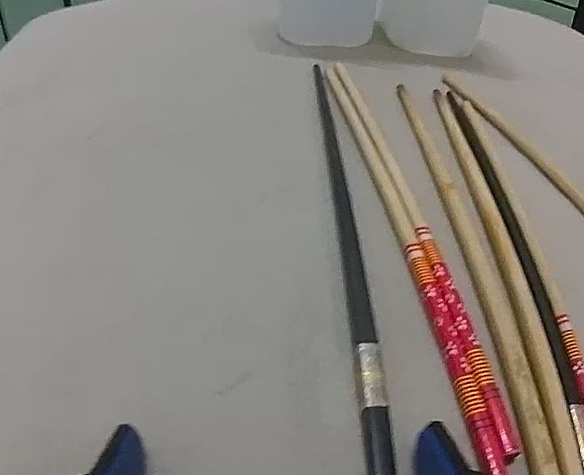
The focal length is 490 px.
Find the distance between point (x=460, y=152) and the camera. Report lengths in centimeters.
21.8 centimeters
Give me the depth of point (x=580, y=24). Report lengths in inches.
57.7 inches
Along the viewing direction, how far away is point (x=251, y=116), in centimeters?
23.8 centimeters
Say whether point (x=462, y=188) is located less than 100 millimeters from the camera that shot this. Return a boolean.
false
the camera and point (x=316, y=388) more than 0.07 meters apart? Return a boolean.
true
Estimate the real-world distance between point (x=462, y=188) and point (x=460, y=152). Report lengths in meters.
0.025 meters
